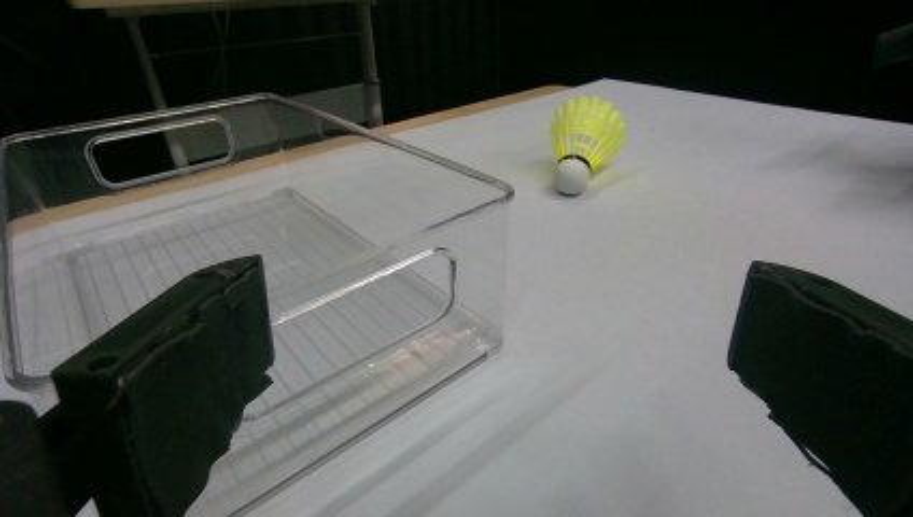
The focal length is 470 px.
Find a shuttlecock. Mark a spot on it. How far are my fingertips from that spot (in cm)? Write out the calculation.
Where the fingertips would meet: pixel (498, 285), depth ≈ 11.2 cm
Shuttlecock: pixel (588, 123), depth ≈ 36.6 cm
Ahead = object depth − fingertip depth = 36.6 − 11.2 = 25.4 cm
Right of the fingertips ≈ 9.5 cm
Down from the fingertips ≈ -11.2 cm
Distance = √(ahead² + right² + down²) = √(25.4² + 9.5² + (-11.2)²) = 29.3 cm
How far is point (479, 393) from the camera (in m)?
0.193
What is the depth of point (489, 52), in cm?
187.2
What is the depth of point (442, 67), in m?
1.815
